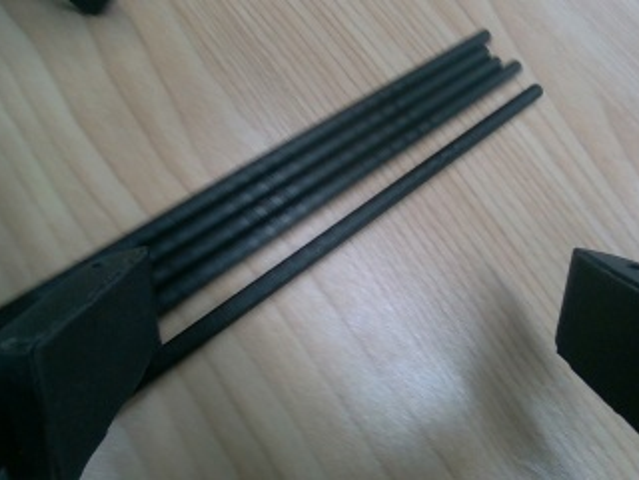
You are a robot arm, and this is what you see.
Q1. Which has more distance from the camera: the table @ (454,369) or point (414,123)?
A1. point (414,123)

Q2. Tell me how far into the scene point (558,203) sits, measured from the camera. Use millimeters.
A2. 118 mm

Q3. Point (556,437) and the table @ (454,369): distance? Use millimeters.
A3. 26 mm

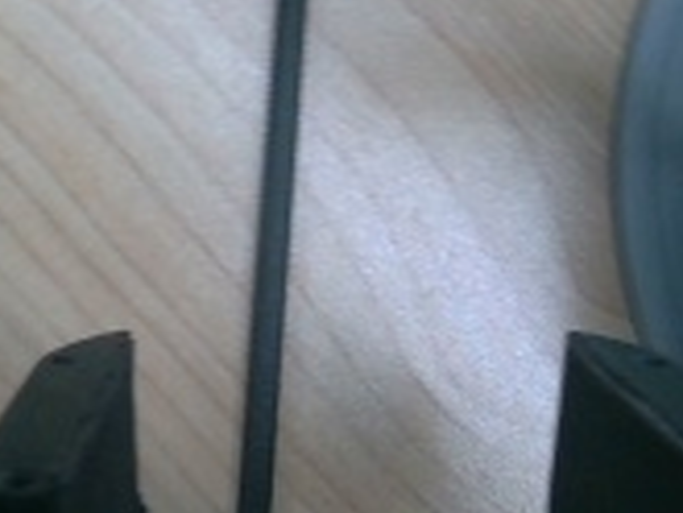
Q4. Tell me how far into the scene the thin black rod @ (275,270) sits, measured from the camera. Use millimeters.
A4. 141 mm

Q5. The thin black rod @ (275,270) and point (213,39): distance? Use millimeters.
A5. 38 mm

